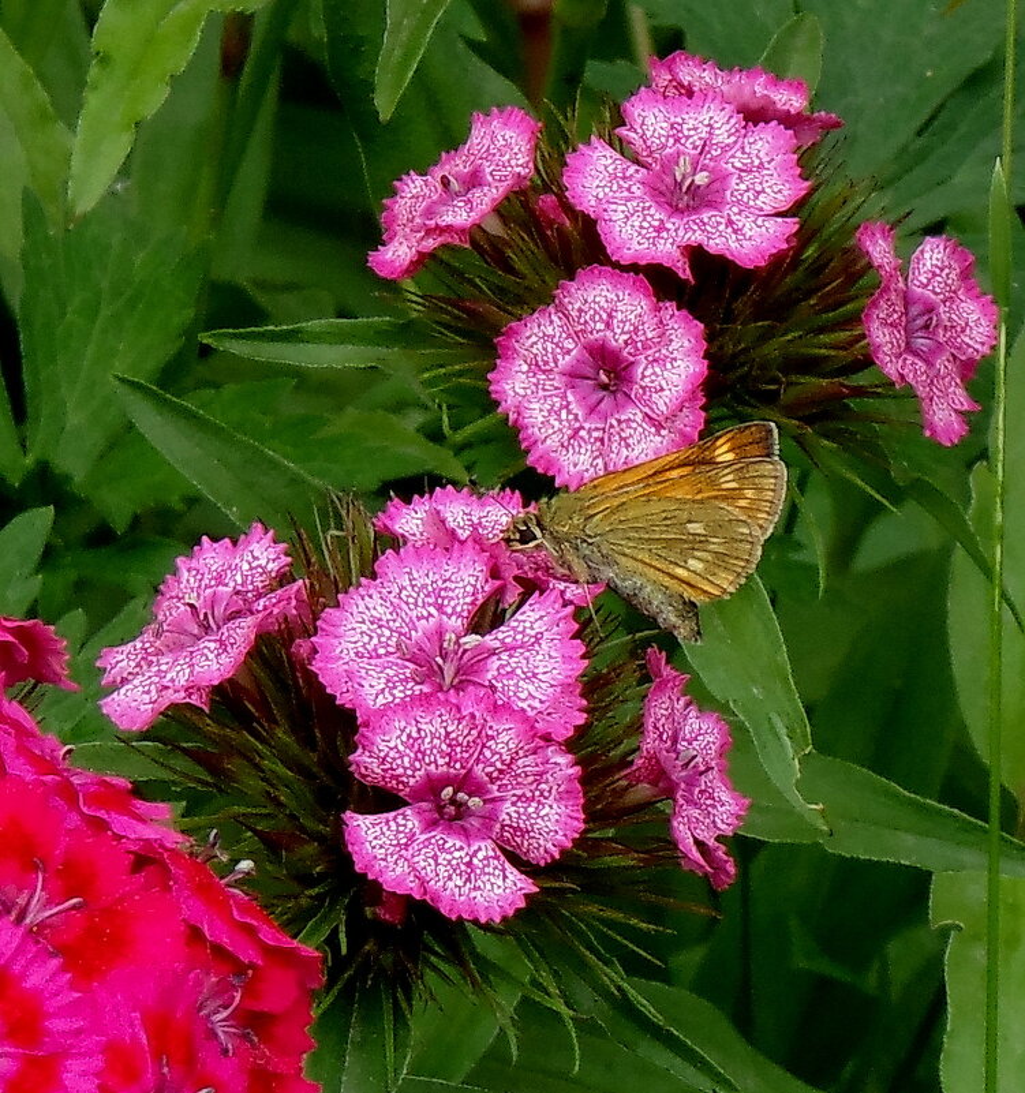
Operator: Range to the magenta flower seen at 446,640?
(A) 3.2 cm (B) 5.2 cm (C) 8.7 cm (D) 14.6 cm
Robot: D
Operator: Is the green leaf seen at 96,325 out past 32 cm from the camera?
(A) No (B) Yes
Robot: A
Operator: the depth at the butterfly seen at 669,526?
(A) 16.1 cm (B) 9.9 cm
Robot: A
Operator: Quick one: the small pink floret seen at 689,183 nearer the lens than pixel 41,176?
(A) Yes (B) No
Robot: A
